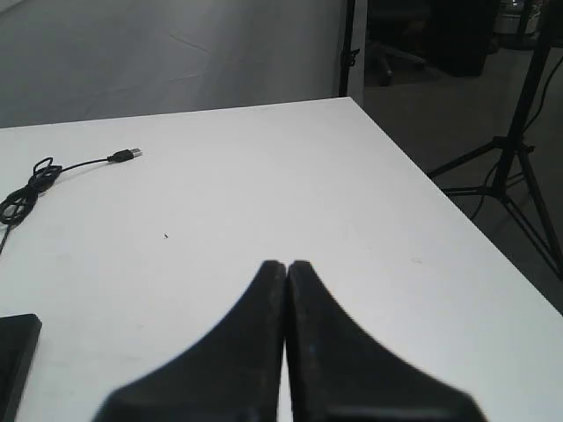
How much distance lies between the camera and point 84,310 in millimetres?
333

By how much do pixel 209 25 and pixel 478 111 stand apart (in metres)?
1.822

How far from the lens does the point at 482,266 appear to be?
368 mm

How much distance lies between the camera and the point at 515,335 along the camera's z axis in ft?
1.018

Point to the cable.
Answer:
[53, 171]

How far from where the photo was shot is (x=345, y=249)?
0.387 metres

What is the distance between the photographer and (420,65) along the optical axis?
2877mm

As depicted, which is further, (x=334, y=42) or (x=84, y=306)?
(x=334, y=42)

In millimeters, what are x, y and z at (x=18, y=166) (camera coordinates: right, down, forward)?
(-307, -31, 511)

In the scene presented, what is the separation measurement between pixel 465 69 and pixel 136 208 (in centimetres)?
266.9

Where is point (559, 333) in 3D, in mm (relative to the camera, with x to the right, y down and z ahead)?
(199, 100, 311)

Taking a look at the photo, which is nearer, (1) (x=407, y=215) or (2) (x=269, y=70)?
(1) (x=407, y=215)

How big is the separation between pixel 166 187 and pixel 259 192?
0.101 metres

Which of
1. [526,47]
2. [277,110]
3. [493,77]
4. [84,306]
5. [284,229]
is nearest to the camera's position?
[84,306]

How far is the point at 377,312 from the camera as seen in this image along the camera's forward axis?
0.328 metres

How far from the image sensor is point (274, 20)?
953 millimetres

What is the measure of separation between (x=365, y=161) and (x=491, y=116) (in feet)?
6.589

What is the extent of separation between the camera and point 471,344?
0.304 m
